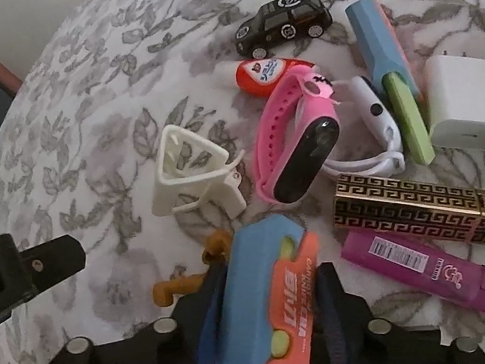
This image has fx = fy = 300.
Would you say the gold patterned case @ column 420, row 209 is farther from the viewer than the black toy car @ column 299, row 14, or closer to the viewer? closer
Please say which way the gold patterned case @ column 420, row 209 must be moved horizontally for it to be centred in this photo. left
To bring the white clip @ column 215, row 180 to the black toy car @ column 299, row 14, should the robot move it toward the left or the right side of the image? right
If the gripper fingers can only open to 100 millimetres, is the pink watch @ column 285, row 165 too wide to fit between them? No.
